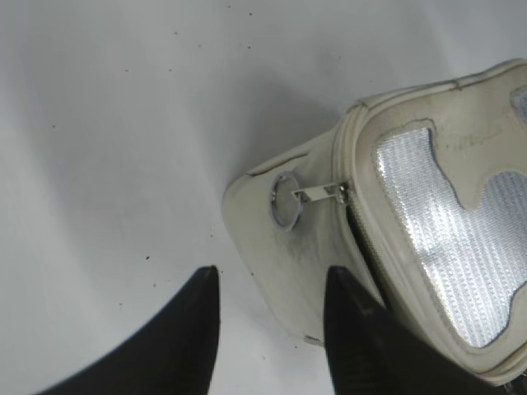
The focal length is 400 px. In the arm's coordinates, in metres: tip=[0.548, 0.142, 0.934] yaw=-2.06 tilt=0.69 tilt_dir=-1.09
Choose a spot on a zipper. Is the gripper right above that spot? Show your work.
Zipper: pixel (339, 191)
Going straight down, the gripper lands at: (162, 278)
Gap right in the image ≈ 0.044 m
Gap up in the image ≈ 0.041 m
Image right, in the arm's axes = (cos(yaw), sin(yaw)) = (cos(-2.06), sin(-2.06)) = (-0.470, -0.883)
Image up, in the arm's axes = (-sin(yaw), cos(yaw)) = (0.883, -0.470)
Move = gap right · image right + gap up · image up = 0.044 · (-0.470, -0.883) + 0.041 · (0.883, -0.470) = (0.016, -0.058) m
Target = tip + move = (0.548, 0.142) + (0.016, -0.058) = (0.564, 0.084) m
Length of the move = √(0.016² + (-0.058)²) = 0.060 m
Lined up (within 0.02 m)? 0.060 ≥ 0.02, so no
